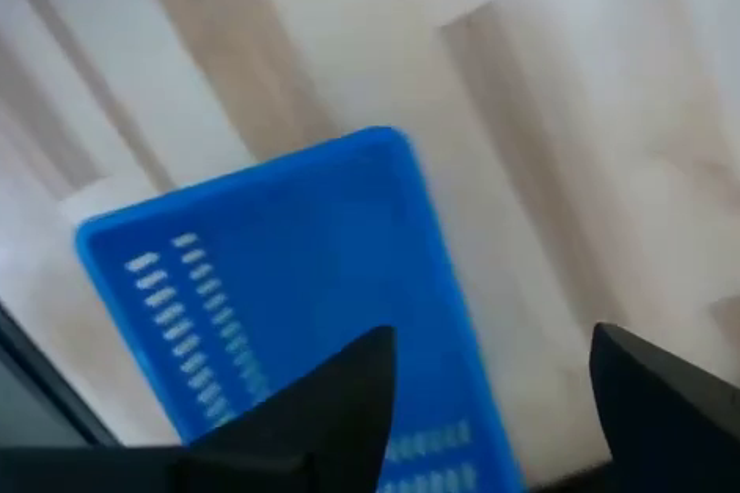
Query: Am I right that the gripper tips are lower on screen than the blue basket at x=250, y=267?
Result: yes
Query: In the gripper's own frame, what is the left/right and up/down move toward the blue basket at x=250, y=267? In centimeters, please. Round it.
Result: left 9 cm, down 2 cm
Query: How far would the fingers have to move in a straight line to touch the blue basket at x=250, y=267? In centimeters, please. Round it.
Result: 14 cm
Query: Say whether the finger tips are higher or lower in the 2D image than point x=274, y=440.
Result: higher
